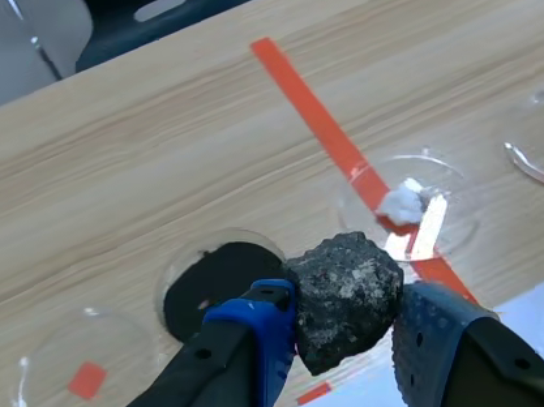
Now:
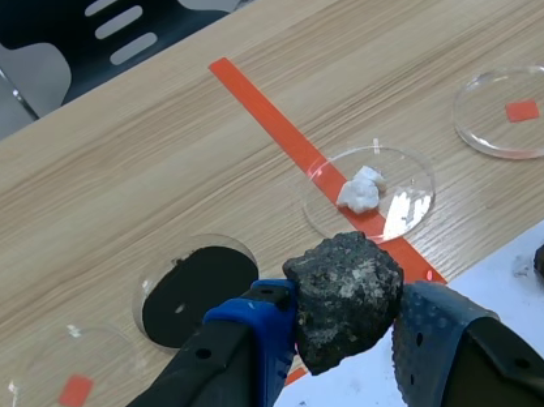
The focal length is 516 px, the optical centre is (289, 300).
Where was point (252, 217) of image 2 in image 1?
[286, 215]
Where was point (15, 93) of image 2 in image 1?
[33, 40]
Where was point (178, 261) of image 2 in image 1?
[204, 253]
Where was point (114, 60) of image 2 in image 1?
[138, 17]
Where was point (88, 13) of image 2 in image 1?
out of view
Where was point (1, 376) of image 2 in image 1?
[10, 353]
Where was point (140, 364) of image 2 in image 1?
[158, 358]
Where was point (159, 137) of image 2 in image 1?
[193, 116]
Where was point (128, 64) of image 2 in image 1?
[156, 25]
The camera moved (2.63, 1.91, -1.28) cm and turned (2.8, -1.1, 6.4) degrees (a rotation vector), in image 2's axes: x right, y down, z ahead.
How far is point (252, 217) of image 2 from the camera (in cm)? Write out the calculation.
Same point in image 1: (286, 215)
Lens distortion: small
Corrected for the turn = (286, 215) rotated by (-2.8, 1.1, -6.4) degrees = (288, 241)
Shift in x = 288 - 252 = 36 px
Pixels from centre = 288 - 289 = -1 px
Depth = (focal length · move right - pixels from centre · move ahead) / shift = (516 · 2.63 - (-1) · (-1.28)) / 36 = (1357.08 - 1.28) / 36 = 1355.8 / 36 = 37.7 cm
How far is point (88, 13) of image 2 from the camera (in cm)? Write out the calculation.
Same point in image 1: out of view, so can't triangulate
Depth ≈ 98.8 cm
